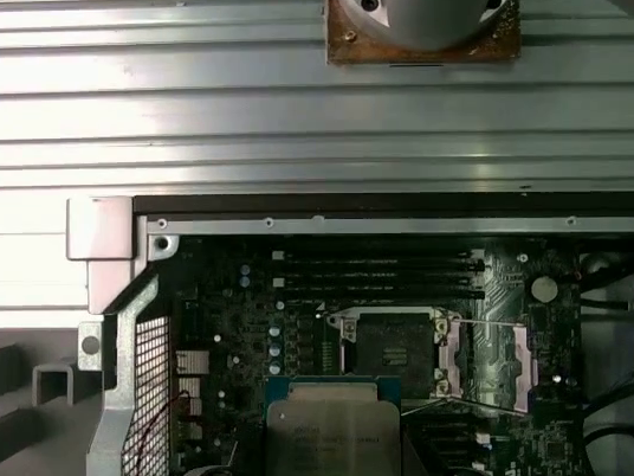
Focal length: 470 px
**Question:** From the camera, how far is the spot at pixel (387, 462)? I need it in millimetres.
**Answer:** Approximately 146 millimeters

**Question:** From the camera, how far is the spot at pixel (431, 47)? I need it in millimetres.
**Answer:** Approximately 381 millimeters

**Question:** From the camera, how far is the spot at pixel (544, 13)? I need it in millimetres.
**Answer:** Approximately 402 millimeters

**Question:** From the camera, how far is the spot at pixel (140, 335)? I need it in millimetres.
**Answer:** Approximately 261 millimeters

